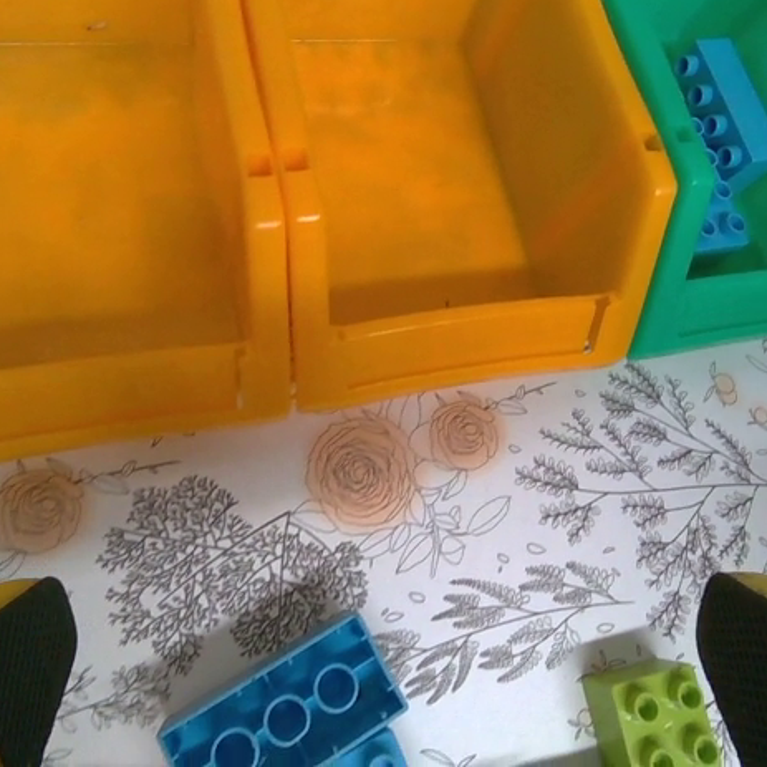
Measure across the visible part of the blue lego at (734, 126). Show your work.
Actual size ≈ 6.7 cm
Endpoints: (694, 44), (759, 177)
Size in pixels = sqrt((759 - 694)^2 + (177 - 44)^2) = 148 px
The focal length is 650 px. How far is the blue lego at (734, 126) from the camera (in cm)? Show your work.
Distance from the camera = focal length * actual size / size in pixels = 650 * 6.7 / 148 = 29.4 cm
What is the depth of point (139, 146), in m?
0.247
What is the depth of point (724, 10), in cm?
29.7
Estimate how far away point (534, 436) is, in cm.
24.7
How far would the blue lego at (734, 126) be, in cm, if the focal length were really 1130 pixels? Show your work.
Distance from the camera = focal length * actual size / size in pixels = 1130 * 6.7 / 148 = 51.2 cm
